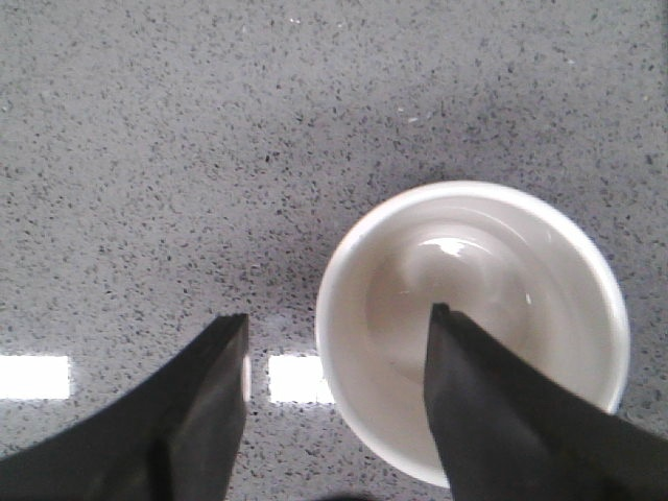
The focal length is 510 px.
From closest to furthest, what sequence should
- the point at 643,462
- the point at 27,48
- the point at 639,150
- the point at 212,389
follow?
the point at 643,462 → the point at 212,389 → the point at 639,150 → the point at 27,48

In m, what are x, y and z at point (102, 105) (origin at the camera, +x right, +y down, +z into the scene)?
(-0.126, -0.066, 0.281)

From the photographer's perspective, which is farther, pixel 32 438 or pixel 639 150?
pixel 32 438

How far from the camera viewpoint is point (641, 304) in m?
0.235

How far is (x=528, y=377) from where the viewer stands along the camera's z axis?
0.087 m

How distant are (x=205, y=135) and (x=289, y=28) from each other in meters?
0.071

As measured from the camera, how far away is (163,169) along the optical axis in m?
0.273

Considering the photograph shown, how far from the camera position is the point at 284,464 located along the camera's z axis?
0.825ft

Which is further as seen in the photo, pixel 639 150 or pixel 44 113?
pixel 44 113

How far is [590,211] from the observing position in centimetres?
24.1

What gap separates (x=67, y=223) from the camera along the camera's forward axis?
278 mm

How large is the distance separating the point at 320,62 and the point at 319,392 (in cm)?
16.7

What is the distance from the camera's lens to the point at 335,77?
264mm

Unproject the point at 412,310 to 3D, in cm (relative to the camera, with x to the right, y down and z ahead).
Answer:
(3.7, 4.0, 24.5)

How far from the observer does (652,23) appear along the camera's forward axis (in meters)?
0.244

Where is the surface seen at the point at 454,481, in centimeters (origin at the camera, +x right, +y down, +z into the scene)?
(2.4, 5.0, 10.2)

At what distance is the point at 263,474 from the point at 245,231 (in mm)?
120

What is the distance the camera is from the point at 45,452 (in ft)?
0.216

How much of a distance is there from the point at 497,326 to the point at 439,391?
14.1cm

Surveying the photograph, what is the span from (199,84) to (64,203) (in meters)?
0.098

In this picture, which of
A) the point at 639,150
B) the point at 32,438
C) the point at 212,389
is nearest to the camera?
the point at 212,389

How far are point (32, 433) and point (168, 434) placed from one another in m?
0.254

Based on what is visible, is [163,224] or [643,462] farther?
[163,224]
